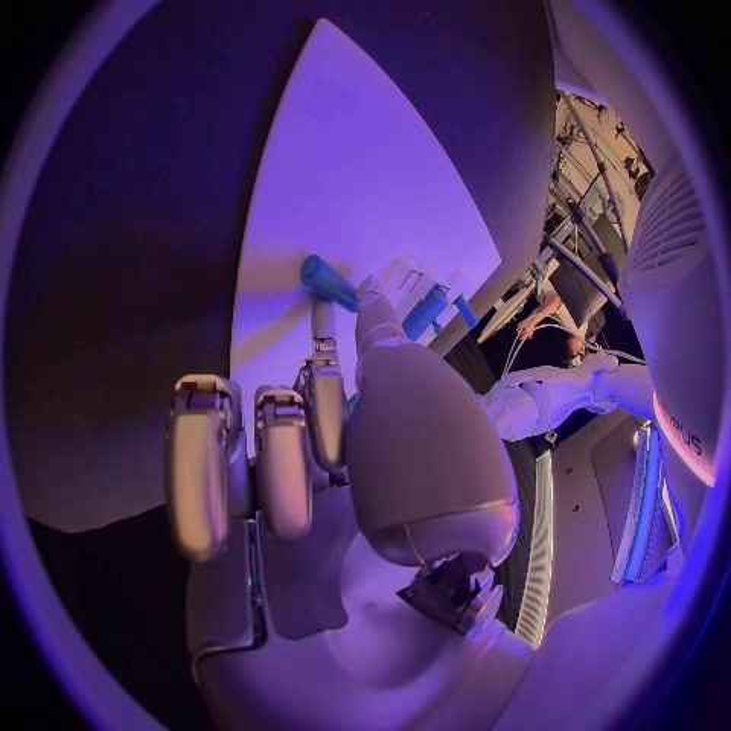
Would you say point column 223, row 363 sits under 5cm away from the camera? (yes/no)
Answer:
no
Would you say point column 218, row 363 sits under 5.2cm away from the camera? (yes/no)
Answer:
no
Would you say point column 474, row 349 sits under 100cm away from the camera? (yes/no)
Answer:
no
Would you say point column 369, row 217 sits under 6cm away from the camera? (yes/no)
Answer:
no
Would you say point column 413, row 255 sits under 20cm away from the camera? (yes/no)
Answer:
yes
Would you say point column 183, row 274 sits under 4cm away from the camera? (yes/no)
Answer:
no
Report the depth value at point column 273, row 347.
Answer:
Seen from the camera, point column 273, row 347 lies at a depth of 14.2cm.
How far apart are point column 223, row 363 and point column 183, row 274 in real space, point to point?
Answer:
Between point column 223, row 363 and point column 183, row 274, the distance is 6.5cm.
